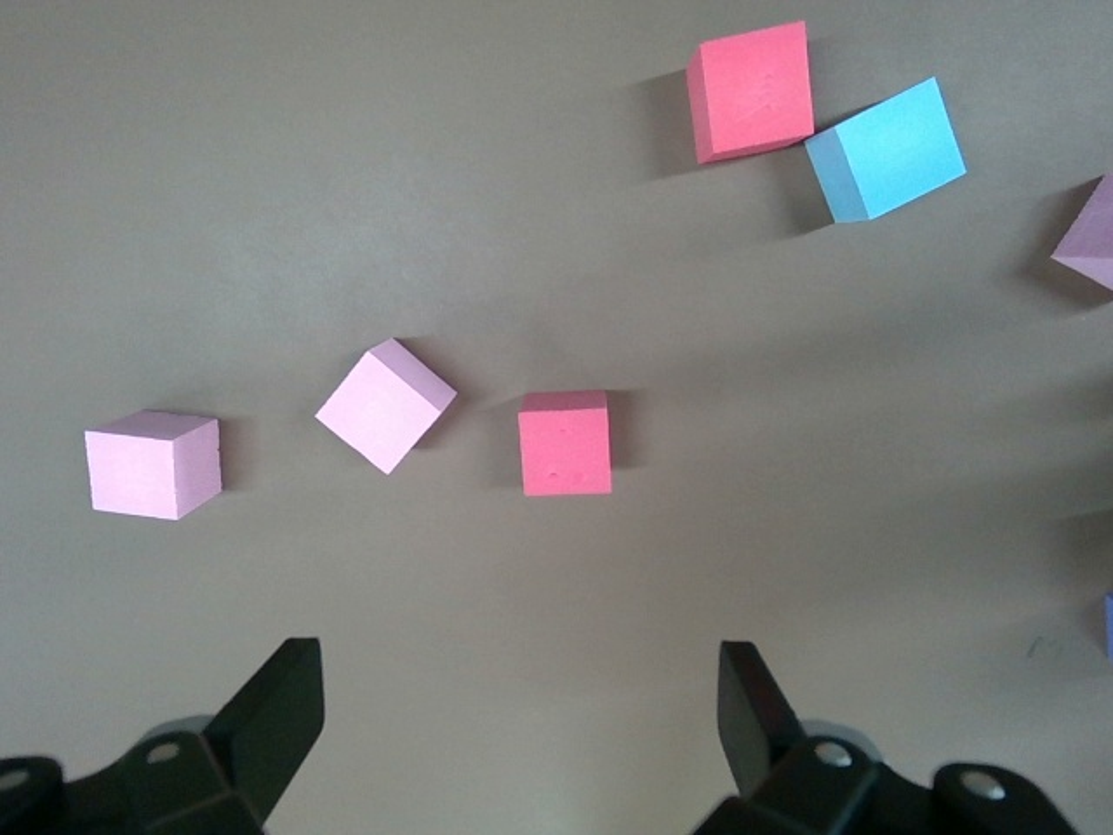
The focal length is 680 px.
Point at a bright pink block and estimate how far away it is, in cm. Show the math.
Location: (562, 425)
Endpoints: (561, 392), (567, 492)
Size in the image = sqrt((567 - 561)^2 + (492 - 392)^2) = 100 px
True size ≈ 7.2 cm
Depth = focal length * true size / size in the image = 680 * 7.2 / 100 = 49.0 cm
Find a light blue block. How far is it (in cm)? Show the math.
Location: (894, 152)
Endpoints: (866, 111), (909, 200)
Size in the image = sqrt((909 - 866)^2 + (200 - 111)^2) = 99 px
True size ≈ 5.8 cm
Depth = focal length * true size / size in the image = 680 * 5.8 / 99 = 39.8 cm
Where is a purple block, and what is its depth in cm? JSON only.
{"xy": [1084, 247], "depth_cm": 43.9}
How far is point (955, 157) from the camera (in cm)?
39.4
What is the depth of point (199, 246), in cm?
48.7
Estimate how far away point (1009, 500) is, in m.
0.51
